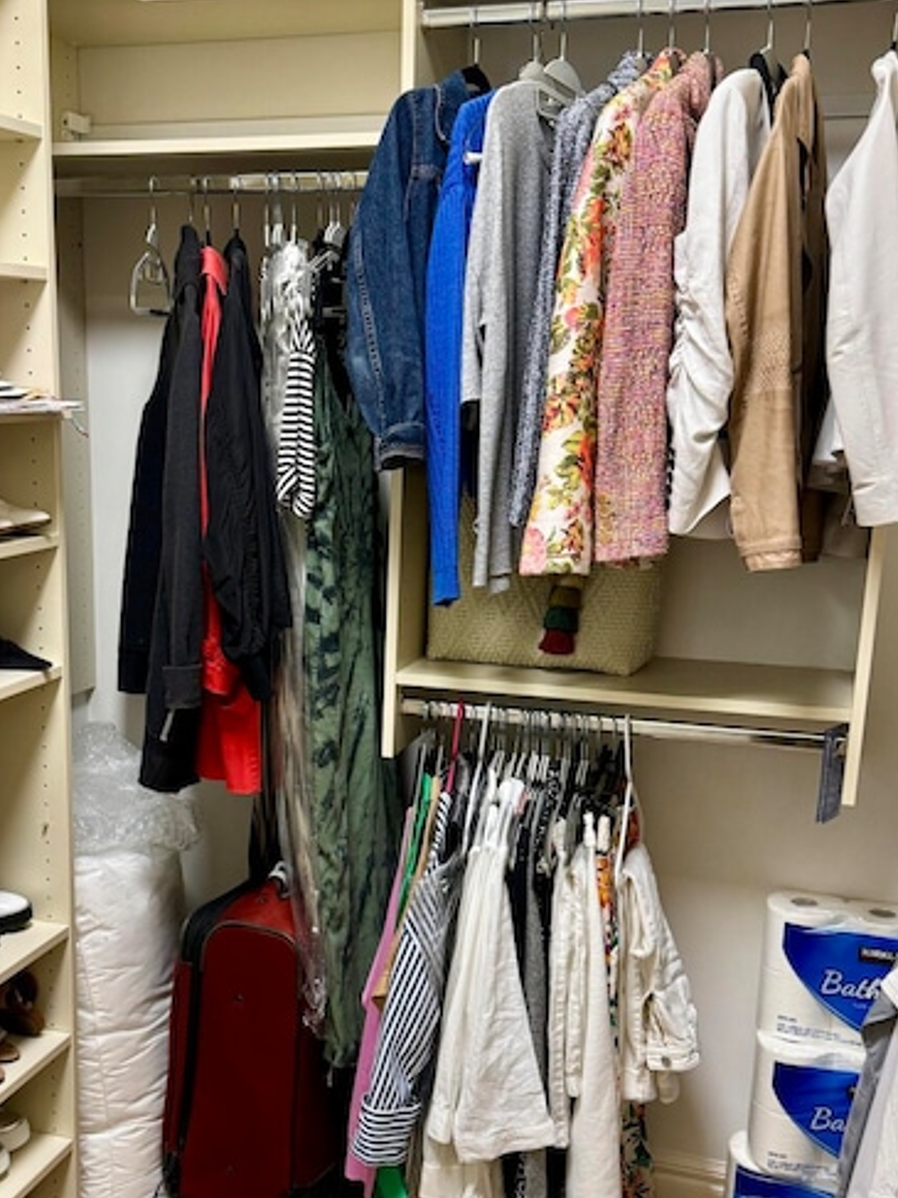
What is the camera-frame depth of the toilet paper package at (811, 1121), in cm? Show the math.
Edge pixels: (813, 1041), (789, 1179)
Real span across the line of sight ≈ 24.5 cm
Span in pixels = √((813 − 789)² + (1179 − 1041)²) = 140 px
Focal length ≈ 1490 px
Depth = focal length × real span ÷ span in pixels = 1490 × 24.5 ÷ 140 = 260.8 cm
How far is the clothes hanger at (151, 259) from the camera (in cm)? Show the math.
Edge pixels: (149, 177), (148, 317)
Real span across the line of sight ≈ 25.9 cm
Span in pixels = √((149 − 148)² + (317 − 177)²) = 140 px
Depth = focal length × real span ÷ span in pixels = 1490 × 25.9 ÷ 140 = 275.6 cm
